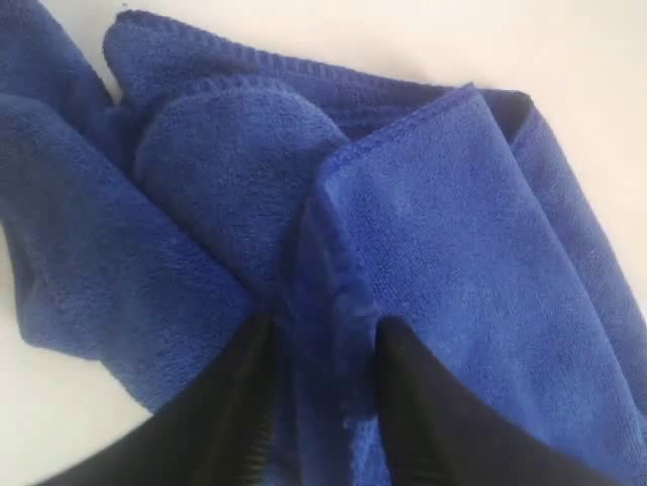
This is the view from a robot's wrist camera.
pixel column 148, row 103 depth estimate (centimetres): 16.7
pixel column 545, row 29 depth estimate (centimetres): 20.7
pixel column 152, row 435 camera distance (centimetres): 6.9
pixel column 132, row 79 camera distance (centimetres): 16.9
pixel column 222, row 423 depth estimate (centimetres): 7.2
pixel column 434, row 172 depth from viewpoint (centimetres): 15.9
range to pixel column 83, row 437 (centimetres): 16.8
